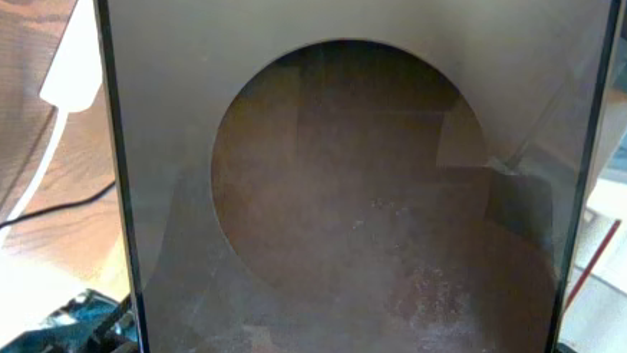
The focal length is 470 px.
The distance between the camera and the surface at (164,276) comes out to 8.7 cm.
The depth at the surface at (418,226) is 8.1 cm.
The range from the camera to the surface at (99,79) is 52.4 cm.
The estimated depth of the surface at (178,247) from the camera is 8.5 cm.
Taking depth into account, the surface at (388,188) and the surface at (441,231) are 1.3 cm apart.
